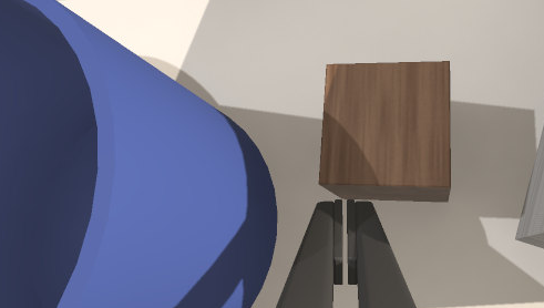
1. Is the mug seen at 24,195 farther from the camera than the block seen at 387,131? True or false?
True
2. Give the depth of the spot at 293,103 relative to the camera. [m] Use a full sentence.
The spot at 293,103 is at a depth of 0.159 m.
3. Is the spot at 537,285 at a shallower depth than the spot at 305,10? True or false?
True
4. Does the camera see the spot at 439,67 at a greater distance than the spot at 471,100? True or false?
False
